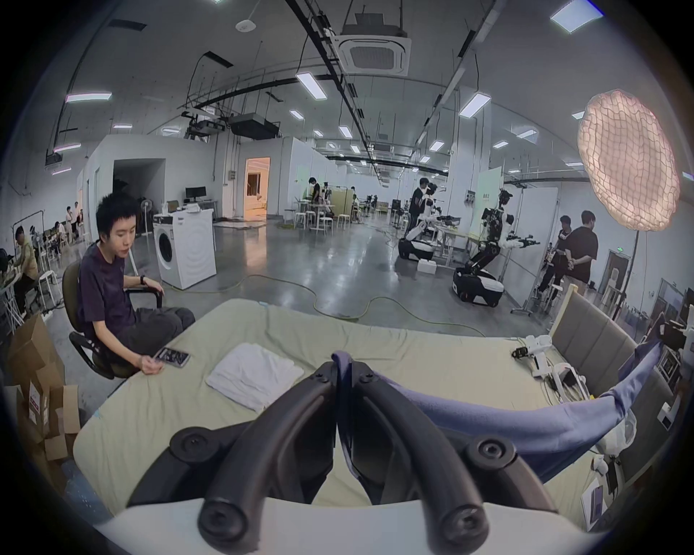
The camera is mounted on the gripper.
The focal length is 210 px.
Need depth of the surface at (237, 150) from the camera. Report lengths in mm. About 5659 millimetres
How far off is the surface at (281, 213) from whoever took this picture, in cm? About 644.3 centimetres
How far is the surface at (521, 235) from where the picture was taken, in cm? About 239.1 centimetres
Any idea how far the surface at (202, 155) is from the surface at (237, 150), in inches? About 50.6 inches
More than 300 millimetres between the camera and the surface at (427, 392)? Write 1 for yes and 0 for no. 1
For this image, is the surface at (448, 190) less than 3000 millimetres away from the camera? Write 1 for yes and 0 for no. 0
